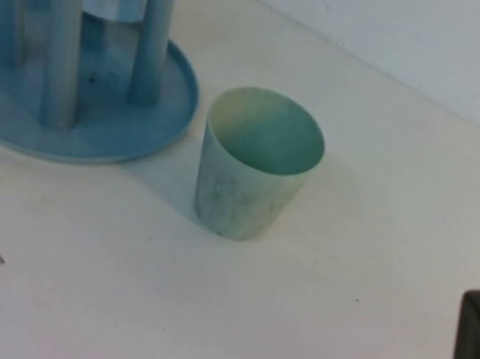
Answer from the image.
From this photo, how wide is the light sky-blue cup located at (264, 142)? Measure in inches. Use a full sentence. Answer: The true width of the light sky-blue cup located at (264, 142) is 2.7 in.
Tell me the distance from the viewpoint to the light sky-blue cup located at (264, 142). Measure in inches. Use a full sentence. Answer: The light sky-blue cup located at (264, 142) is at a depth of 15.4 in.
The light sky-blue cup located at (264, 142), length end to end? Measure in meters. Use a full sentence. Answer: The span of the light sky-blue cup located at (264, 142) along its longest direction is 0.106 m.
